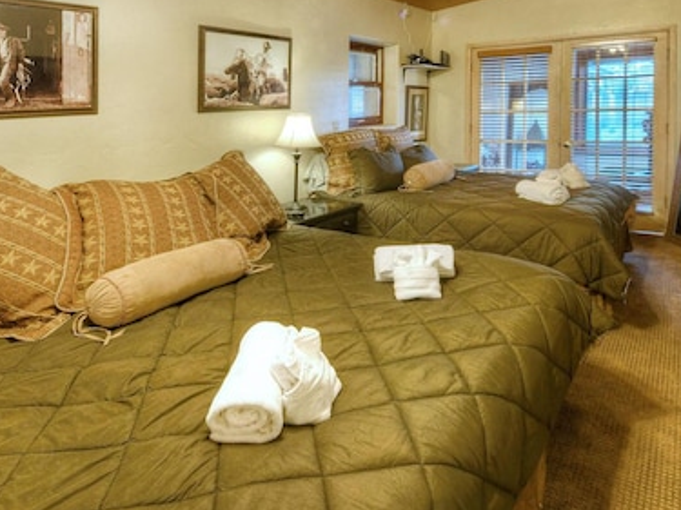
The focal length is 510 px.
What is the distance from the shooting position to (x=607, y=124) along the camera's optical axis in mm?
4667

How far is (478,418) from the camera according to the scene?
1133 millimetres

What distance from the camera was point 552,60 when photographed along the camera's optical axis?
4.79m

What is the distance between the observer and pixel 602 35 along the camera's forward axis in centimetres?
447

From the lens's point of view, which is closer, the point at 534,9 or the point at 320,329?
the point at 320,329

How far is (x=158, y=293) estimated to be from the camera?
5.47 feet

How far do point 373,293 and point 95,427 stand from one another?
0.93m

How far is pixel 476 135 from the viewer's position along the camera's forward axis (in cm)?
541

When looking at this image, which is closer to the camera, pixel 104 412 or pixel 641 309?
pixel 104 412

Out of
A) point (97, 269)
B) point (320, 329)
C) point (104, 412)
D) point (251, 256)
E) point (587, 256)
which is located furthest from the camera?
point (587, 256)

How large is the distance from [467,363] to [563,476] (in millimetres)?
829

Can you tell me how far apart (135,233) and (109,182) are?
319mm

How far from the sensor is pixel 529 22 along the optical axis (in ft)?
15.8

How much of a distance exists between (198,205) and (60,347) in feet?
3.10

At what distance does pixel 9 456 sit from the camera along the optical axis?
103 cm

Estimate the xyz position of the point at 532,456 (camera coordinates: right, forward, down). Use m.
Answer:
(0.47, 1.28, 0.49)

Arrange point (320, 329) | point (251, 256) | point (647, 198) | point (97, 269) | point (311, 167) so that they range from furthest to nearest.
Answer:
point (647, 198)
point (311, 167)
point (251, 256)
point (97, 269)
point (320, 329)

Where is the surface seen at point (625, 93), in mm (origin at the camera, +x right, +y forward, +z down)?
(2675, 4531, -1516)

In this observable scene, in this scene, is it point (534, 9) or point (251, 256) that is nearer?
point (251, 256)

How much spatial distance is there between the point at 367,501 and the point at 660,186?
4.78 m

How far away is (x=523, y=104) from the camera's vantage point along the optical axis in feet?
16.7

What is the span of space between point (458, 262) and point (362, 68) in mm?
3130

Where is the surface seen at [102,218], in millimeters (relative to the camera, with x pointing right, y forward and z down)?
(-896, 1988, -146)
